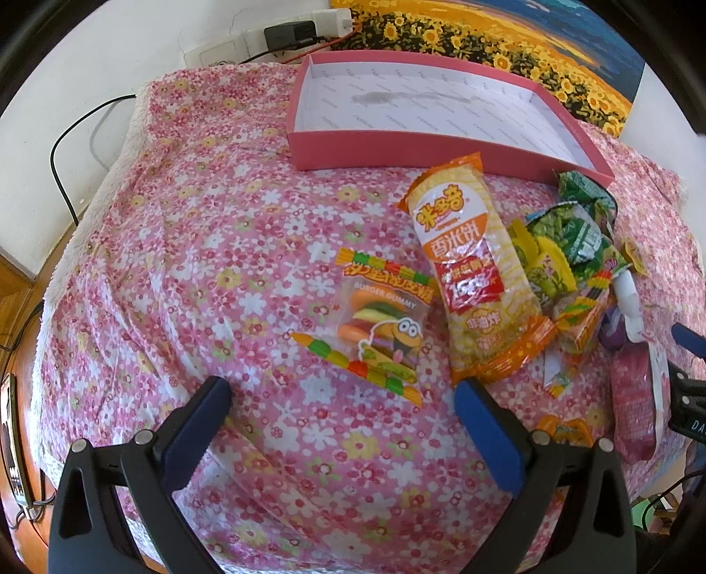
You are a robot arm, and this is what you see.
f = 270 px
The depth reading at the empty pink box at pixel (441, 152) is 5.7 inches.
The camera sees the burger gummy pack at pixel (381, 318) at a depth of 4.0 inches.
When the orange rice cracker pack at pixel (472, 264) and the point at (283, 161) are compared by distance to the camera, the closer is the orange rice cracker pack at pixel (472, 264).
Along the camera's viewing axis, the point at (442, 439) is 3.5 inches out.
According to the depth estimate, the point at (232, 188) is 6.2 inches from the camera.
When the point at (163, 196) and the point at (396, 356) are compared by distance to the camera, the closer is the point at (396, 356).
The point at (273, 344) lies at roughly 4.4 inches from the camera.
